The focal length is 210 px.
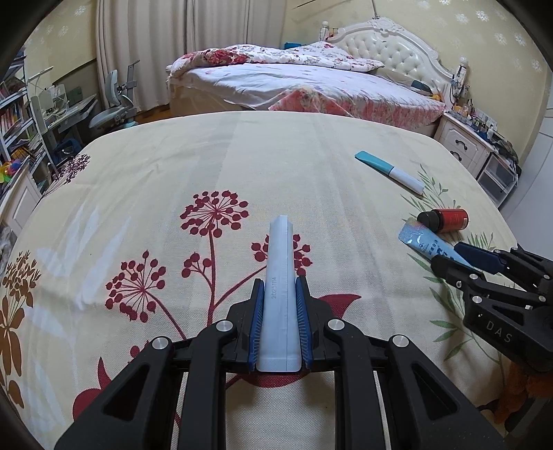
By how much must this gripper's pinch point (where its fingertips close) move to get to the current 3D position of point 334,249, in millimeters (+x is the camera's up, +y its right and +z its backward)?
(22, 40, -20)

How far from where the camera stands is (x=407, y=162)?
0.25 meters

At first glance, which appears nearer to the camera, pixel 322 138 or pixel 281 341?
pixel 281 341

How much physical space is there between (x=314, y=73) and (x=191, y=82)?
701 mm

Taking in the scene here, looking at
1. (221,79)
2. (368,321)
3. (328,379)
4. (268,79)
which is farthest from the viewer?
(221,79)

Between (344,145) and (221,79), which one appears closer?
(344,145)

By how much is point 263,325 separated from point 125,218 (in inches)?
6.07

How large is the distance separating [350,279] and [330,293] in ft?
0.06

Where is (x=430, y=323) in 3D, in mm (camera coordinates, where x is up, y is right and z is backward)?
(-65, 107, -113)

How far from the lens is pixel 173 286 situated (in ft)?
0.40

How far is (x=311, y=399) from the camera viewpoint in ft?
0.28

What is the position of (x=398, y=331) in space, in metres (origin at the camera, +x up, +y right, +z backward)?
(-0.064, 0.077, -0.111)

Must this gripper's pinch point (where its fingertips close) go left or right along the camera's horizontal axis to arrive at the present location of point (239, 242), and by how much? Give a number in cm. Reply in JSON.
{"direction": "left", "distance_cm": 2.8}

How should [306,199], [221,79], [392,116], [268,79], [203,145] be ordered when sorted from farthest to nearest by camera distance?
1. [392,116]
2. [221,79]
3. [268,79]
4. [203,145]
5. [306,199]

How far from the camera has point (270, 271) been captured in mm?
128

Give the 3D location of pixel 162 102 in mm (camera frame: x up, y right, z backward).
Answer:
(1597, -1437, -1954)

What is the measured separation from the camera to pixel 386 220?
0.571ft

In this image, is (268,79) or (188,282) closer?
(188,282)

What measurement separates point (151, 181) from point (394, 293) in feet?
0.80

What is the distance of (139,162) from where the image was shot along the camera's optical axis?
8.44 inches

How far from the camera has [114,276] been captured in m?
0.12

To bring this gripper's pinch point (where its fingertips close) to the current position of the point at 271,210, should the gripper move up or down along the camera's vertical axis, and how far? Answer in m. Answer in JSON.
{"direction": "up", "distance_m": 0.052}

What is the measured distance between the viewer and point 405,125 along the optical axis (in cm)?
91.6

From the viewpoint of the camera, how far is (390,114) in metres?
0.76

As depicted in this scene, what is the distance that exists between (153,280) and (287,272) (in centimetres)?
9.0

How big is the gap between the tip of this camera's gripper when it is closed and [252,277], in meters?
0.02

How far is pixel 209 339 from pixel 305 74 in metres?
0.94
